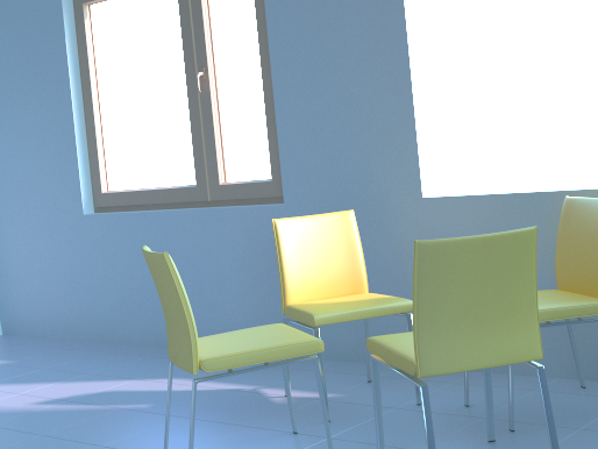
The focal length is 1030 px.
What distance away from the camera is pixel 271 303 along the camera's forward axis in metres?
4.87

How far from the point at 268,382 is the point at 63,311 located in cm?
198

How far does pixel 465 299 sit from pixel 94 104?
11.2ft

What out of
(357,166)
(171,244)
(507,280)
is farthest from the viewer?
(171,244)

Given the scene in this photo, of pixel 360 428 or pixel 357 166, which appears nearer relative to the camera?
pixel 360 428

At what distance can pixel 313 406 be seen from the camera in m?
3.89

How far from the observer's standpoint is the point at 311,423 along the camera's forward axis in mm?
3653

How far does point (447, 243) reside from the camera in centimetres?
268

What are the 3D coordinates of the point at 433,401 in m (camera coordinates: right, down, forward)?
(0.49, 0.64, 3.80)

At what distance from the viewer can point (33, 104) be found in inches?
232

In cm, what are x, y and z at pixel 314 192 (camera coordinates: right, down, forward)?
(7, -14, 462)

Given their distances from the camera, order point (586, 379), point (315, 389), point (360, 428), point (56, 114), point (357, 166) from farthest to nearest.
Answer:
point (56, 114) → point (357, 166) → point (315, 389) → point (586, 379) → point (360, 428)

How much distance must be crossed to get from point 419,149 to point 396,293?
2.06 feet

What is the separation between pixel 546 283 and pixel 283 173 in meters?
1.36

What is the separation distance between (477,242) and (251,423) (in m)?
1.38

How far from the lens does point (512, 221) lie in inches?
158

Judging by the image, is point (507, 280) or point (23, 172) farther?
point (23, 172)

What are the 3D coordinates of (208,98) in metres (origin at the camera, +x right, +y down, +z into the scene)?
(-0.44, -0.62, 5.05)

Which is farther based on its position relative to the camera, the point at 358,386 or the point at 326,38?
the point at 326,38

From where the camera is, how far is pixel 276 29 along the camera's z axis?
15.3 feet

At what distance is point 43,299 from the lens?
19.8 feet

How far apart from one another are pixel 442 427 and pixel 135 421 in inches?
46.7

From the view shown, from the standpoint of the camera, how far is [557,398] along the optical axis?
3.68 m
